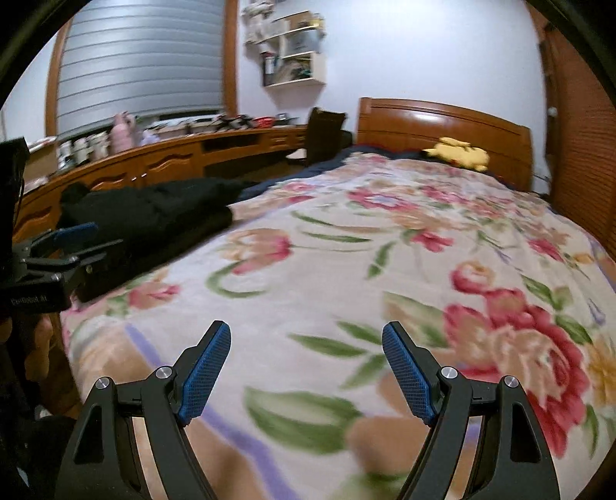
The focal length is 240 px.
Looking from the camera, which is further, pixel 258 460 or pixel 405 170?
pixel 405 170

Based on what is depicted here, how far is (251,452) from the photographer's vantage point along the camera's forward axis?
0.429ft

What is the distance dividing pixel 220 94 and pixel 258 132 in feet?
1.981

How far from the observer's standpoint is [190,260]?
348mm

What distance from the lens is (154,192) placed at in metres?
0.403

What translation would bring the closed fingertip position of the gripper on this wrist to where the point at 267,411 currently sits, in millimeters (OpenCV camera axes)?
(-32, 71, 31)

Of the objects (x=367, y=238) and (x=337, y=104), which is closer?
(x=367, y=238)

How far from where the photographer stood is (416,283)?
306mm

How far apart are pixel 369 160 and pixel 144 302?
57.06 inches

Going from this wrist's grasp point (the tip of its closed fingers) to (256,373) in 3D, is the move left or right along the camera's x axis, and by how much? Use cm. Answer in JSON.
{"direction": "left", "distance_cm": 4.5}

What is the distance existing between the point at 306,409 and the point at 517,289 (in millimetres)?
352

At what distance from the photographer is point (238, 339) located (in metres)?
0.223

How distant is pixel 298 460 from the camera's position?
0.127 m

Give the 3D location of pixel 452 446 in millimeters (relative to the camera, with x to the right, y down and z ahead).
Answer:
(38, 48, 44)

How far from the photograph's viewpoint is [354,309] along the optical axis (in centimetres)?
26.4

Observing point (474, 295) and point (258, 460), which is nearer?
point (258, 460)

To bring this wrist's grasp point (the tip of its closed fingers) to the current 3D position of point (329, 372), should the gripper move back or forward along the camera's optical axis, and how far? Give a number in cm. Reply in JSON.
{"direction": "forward", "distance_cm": 6.3}

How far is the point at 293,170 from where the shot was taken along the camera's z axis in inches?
57.12

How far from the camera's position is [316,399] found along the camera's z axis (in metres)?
0.170

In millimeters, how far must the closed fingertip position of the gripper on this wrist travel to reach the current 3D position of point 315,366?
85

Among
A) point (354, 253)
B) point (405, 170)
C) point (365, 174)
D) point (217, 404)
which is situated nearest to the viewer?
point (217, 404)

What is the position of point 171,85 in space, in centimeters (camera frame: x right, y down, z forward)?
(-95.3, -126.3, 113.3)

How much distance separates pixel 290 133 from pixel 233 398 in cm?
191.6

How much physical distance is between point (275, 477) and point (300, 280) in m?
0.232

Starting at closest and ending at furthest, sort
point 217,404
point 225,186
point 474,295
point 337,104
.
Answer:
point 217,404, point 474,295, point 225,186, point 337,104

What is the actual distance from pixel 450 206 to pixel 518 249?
0.283m

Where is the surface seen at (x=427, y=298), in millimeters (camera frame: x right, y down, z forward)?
(146, 38, 276)
